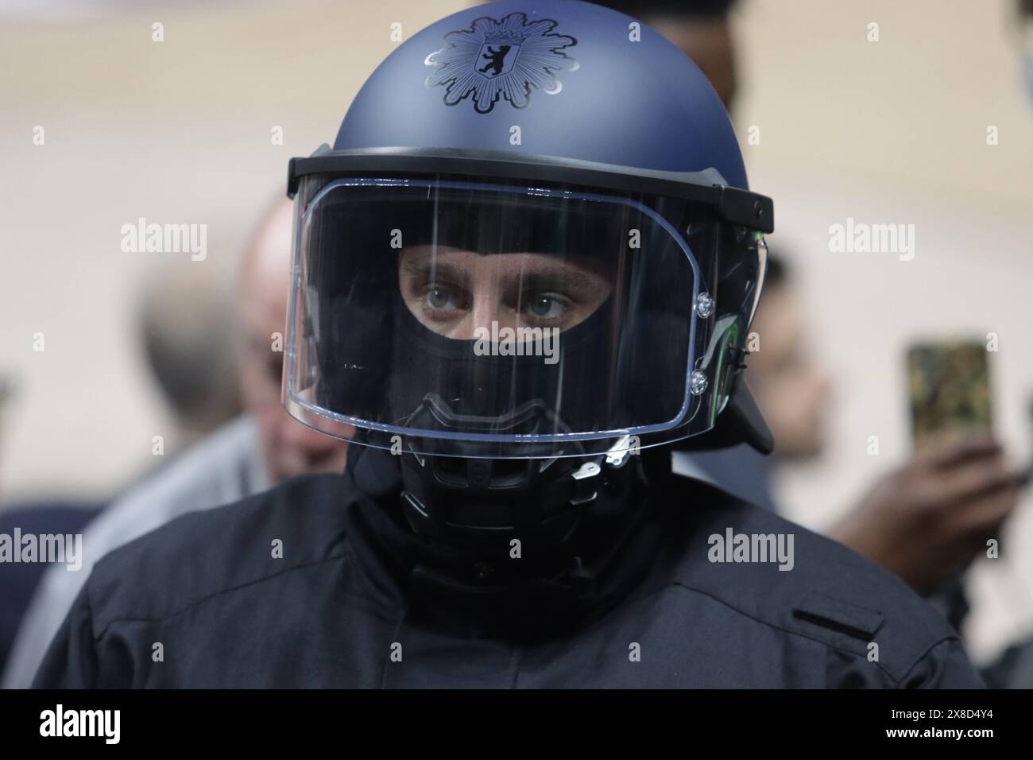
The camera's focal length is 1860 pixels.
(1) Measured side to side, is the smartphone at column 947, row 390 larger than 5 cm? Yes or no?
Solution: yes
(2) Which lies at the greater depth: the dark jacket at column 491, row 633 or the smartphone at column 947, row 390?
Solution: the smartphone
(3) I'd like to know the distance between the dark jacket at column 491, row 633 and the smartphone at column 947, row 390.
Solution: about 23.2 in
